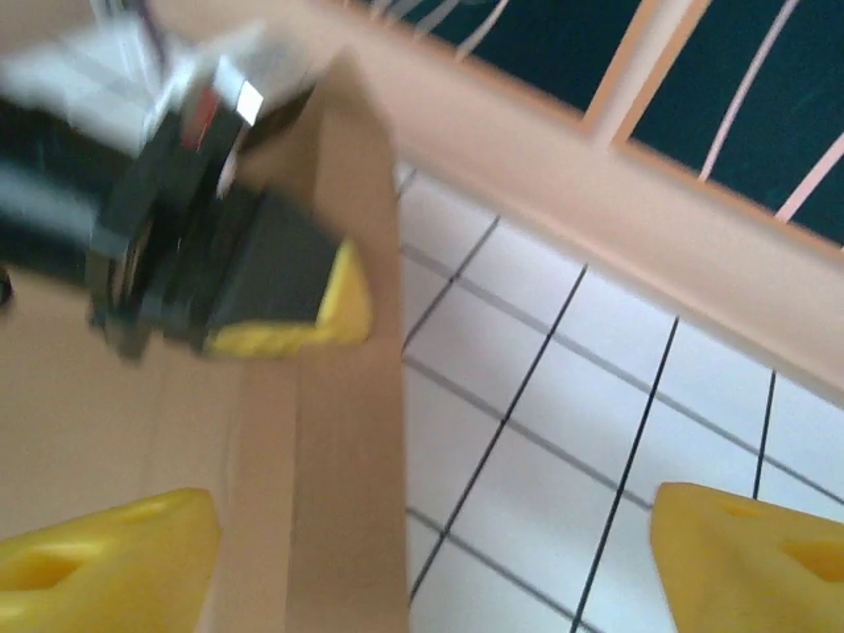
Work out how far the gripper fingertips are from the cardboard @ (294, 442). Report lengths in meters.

0.100

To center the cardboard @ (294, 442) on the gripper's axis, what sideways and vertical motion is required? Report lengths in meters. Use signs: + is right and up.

[-0.047, -0.046]

